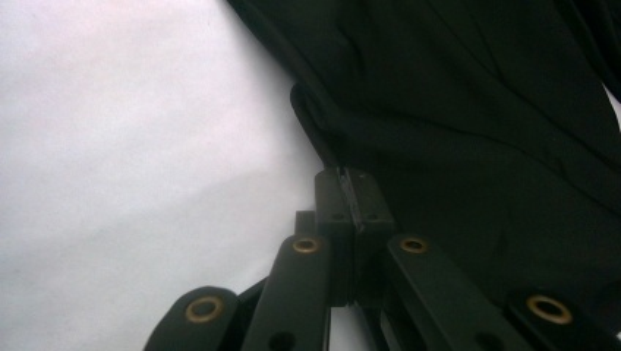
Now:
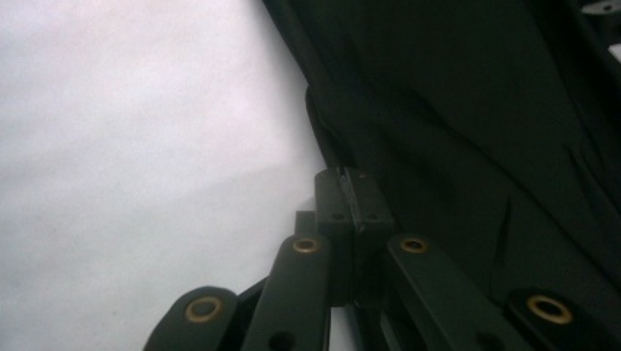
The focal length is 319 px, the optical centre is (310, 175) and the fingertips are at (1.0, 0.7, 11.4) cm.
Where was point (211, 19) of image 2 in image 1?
[198, 38]
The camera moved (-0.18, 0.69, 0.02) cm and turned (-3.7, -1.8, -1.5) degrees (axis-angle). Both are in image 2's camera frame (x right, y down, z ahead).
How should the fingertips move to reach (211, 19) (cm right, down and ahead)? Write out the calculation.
Match in image 1: (198, 38)
Lens distortion: small
With the camera's turn undone = (198, 38) rotated by (3.7, 1.8, 1.5) degrees = (210, 12)
Disparity in y = 12 - 19 = -7 px, too small to triangulate
Depth ≈ 12.6 cm
Right of the camera = (x - centre x) · depth / focal length = (211 - 310) · 12.6 / 319 = -3.9 cm
Down from the camera = (y - centre y) · depth / focal length = (19 - 175) · 12.6 / 319 = -6.2 cm
From the fingertips = (right, down, depth) - fingertips = (-3.9, -6.2, 12.6) - (1.0, 0.7, 11.4) = (-4.9, -6.9, 1.2) cm
Between the fingers? no
